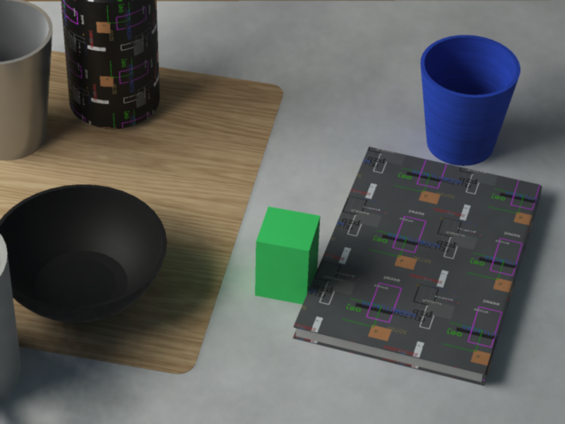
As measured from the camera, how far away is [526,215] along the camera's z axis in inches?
49.71

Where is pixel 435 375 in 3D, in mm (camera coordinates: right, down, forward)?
(106, 113, 1162)

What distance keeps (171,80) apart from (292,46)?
0.368 feet

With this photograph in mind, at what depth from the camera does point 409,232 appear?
124.6 cm

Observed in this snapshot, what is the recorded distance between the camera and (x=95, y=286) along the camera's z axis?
1209 millimetres

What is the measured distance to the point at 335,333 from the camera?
1.171 m

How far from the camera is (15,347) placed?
113.0 cm

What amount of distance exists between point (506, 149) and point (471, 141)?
0.050 meters

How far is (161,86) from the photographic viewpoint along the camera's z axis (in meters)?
1.382

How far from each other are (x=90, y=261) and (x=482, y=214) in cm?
29.6

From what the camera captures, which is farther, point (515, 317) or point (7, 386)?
point (515, 317)

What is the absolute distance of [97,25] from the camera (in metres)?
1.264

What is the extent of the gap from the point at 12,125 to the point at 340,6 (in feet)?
1.109

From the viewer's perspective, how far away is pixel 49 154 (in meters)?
1.318

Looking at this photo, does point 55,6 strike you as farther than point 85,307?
Yes

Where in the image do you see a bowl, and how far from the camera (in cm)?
(82, 251), 123.4 cm

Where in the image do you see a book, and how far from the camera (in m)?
(421, 266), 1.221 m

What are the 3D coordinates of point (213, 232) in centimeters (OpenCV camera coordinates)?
(-5.2, 1.5, 125.9)

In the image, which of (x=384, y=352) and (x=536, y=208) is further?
(x=536, y=208)
